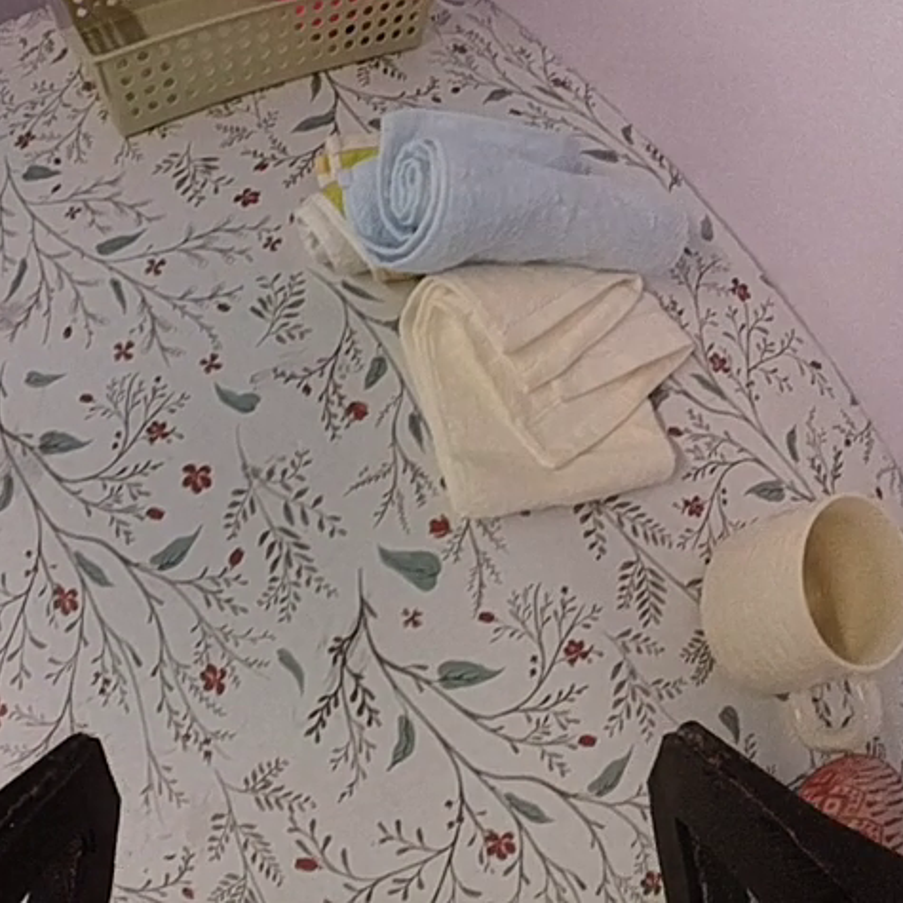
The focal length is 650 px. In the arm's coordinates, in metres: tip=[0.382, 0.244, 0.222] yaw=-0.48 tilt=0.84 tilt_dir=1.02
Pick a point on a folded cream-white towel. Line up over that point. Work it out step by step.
Folded cream-white towel: at (544, 381)
Where the gripper would land: (347, 725)
Offset right in the image ≈ 0.107 m
Offset up in the image ≈ 0.174 m
Image right, in the arm's axes = (cos(yaw), sin(yaw)) = (cos(-0.48), sin(-0.48)) = (0.887, -0.462)
Image up, in the arm's axes = (-sin(yaw), cos(yaw)) = (0.462, 0.887)
Move = offset right · image right + offset up · image up = 0.107 · (0.887, -0.462) + 0.174 · (0.462, 0.887) = (0.175, 0.105) m
Goal = tip + move = (0.382, 0.244) + (0.175, 0.105) = (0.557, 0.349) m
Distance to move = √(0.175² + 0.105²) = 0.204 m
Lined up before moving (within 0.02 m)? 0.204 ≥ 0.02, so no
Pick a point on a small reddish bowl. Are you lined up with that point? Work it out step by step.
Small reddish bowl: at (852, 799)
Where the gripper would land: (347, 725)
Offset right in the image ≈ 0.263 m
Offset up in the image ≈ -0.073 m
Image right, in the arm's axes = (cos(yaw), sin(yaw)) = (cos(-0.48), sin(-0.48)) = (0.887, -0.462)
Image up, in the arm's axes = (-sin(yaw), cos(yaw)) = (0.462, 0.887)
Move = offset right · image right + offset up · image up = 0.263 · (0.887, -0.462) + (-0.073) · (0.462, 0.887) = (0.200, -0.186) m
Goal = tip + move = (0.382, 0.244) + (0.200, -0.186) = (0.582, 0.058) m
Distance to move = √(0.200² + (-0.186)²) = 0.273 m
Lined up (within 0.02 m)? 0.273 ≥ 0.02, so no
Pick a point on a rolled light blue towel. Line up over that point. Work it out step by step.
Rolled light blue towel: at (506, 191)
Where the gripper would land: (347, 725)
Offset right in the image ≈ 0.074 m
Offset up in the image ≈ 0.236 m
Image right, in the arm's axes = (cos(yaw), sin(yaw)) = (cos(-0.48), sin(-0.48)) = (0.887, -0.462)
Image up, in the arm's axes = (-sin(yaw), cos(yaw)) = (0.462, 0.887)
Move = offset right · image right + offset up · image up = 0.074 · (0.887, -0.462) + 0.236 · (0.462, 0.887) = (0.175, 0.175) m
Goal = tip + move = (0.382, 0.244) + (0.175, 0.175) = (0.557, 0.419) m
Distance to move = √(0.175² + 0.175²) = 0.247 m
Lined up before moving (within 0.02 m)? 0.247 ≥ 0.02, so no
